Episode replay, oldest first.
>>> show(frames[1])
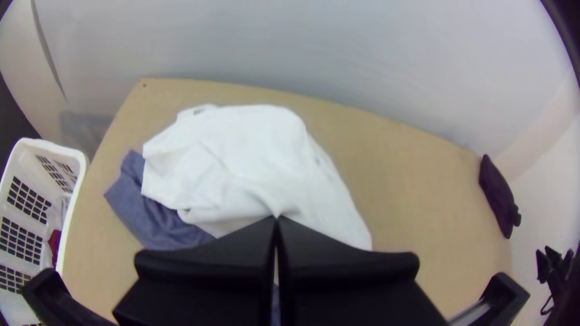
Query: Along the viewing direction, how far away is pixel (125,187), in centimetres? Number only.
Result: 23.4
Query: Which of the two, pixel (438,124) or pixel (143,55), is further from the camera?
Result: pixel (438,124)
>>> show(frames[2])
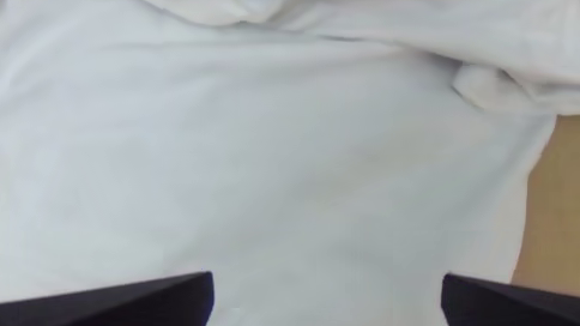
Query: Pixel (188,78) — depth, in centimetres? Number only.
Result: 24.6
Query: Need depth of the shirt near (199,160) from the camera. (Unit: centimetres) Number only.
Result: 23.1
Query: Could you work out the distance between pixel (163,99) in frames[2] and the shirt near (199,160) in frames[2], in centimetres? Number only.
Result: 4.6
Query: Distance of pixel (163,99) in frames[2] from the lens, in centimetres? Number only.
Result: 24.0
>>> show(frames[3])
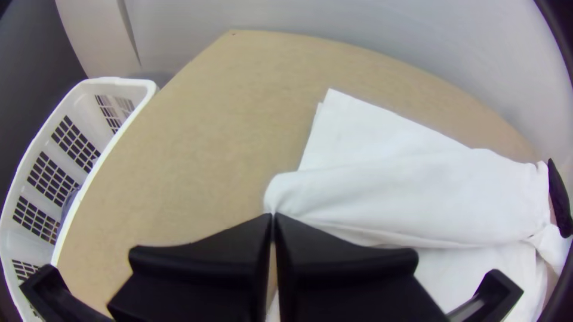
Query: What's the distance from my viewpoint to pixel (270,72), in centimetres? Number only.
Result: 27.4
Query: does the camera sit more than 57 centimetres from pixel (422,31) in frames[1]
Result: no
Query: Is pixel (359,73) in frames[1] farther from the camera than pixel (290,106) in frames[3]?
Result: yes
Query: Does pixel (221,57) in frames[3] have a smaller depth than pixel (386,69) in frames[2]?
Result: no
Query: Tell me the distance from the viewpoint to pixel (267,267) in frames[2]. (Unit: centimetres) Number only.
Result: 21.8
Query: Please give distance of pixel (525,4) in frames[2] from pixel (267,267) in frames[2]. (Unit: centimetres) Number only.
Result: 26.1
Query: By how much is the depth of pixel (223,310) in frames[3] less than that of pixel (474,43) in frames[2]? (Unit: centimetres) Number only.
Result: 22.1
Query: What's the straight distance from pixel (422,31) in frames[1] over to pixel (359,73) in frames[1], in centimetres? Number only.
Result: 17.9
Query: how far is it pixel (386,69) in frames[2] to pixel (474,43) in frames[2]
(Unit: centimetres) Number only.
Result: 6.6
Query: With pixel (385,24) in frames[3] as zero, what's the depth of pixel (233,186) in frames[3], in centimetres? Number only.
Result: -10.7
